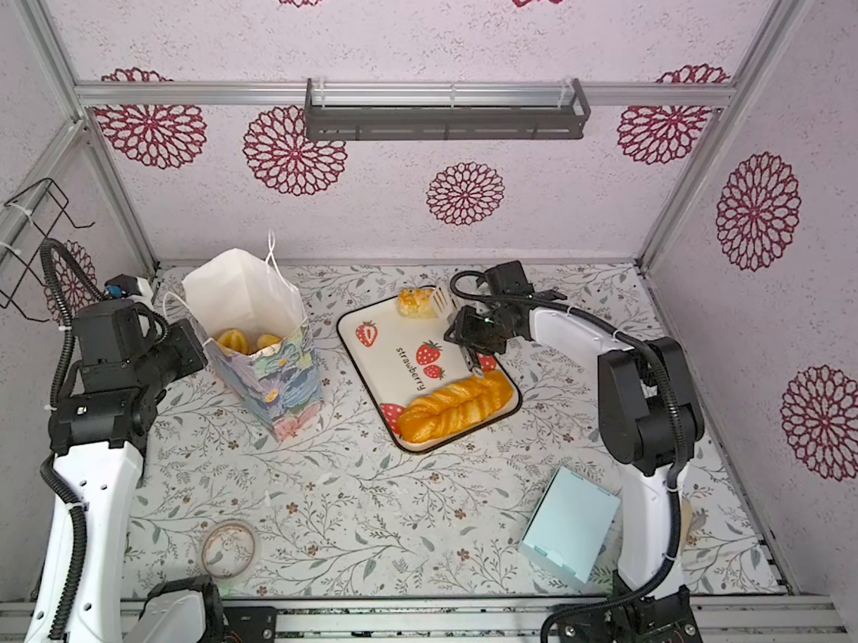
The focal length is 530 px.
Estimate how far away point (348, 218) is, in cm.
120.1
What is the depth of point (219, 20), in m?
0.86
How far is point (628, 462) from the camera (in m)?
0.58
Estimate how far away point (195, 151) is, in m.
1.05
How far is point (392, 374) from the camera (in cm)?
104.4
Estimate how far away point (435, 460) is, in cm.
93.6
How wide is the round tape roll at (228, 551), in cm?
8.8
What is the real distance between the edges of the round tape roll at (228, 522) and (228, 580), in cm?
8.4
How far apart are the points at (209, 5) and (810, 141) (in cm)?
97.7
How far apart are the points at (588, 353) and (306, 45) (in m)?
0.68
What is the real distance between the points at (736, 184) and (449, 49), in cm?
59.7
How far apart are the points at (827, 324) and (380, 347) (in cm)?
73.6
